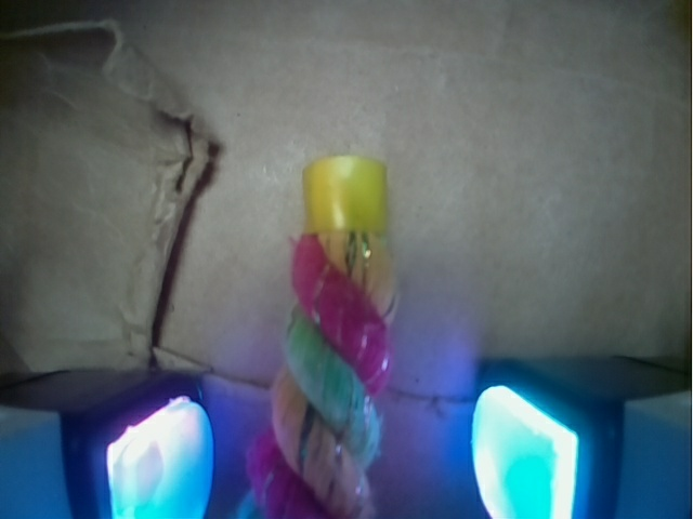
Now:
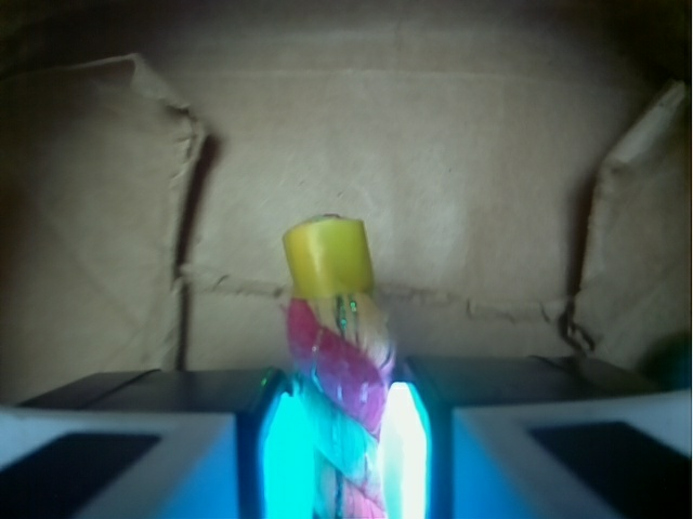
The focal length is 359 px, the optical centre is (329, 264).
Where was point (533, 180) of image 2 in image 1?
[659, 270]
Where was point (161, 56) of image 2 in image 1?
[155, 38]
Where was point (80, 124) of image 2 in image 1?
[25, 124]
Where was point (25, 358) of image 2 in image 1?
out of view
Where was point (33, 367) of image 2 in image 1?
out of view
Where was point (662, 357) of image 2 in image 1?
out of view
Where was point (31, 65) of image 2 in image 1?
out of view
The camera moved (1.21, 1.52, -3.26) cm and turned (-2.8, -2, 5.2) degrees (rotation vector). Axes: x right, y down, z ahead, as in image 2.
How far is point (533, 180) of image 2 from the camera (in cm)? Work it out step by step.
Same point in image 1: (659, 270)
Lens distortion: too large to triangulate
Estimated depth ≈ 9.6 cm
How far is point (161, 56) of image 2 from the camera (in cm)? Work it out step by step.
Same point in image 1: (155, 38)
Lens distortion: too large to triangulate
Estimated depth ≈ 9.9 cm
